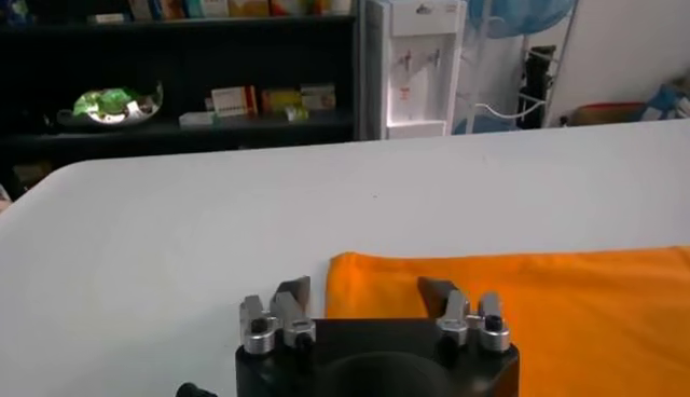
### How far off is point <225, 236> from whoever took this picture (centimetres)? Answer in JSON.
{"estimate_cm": 27.9}

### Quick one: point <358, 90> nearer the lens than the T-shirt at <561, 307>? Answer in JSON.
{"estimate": false}

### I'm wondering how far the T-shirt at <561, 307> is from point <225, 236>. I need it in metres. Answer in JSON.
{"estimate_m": 0.235}

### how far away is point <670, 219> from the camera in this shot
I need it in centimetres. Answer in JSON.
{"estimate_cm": 27.7}

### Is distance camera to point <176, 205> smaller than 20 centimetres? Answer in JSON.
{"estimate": false}

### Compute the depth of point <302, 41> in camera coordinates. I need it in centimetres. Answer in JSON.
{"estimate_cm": 147.6}

